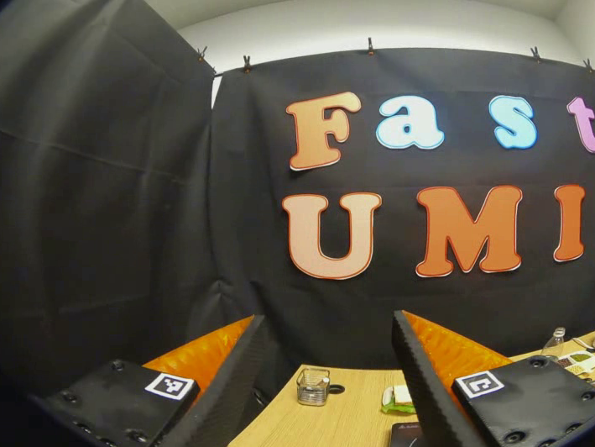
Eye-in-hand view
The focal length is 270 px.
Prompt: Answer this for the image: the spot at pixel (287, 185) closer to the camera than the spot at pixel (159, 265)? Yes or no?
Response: no

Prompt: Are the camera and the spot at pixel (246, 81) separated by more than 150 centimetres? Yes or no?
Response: no

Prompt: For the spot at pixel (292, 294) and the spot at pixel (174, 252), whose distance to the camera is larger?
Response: spot at pixel (292, 294)

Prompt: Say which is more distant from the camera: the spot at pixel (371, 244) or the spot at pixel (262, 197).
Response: spot at pixel (262, 197)

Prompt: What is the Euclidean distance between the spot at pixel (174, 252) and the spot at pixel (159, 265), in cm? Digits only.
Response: 7.3

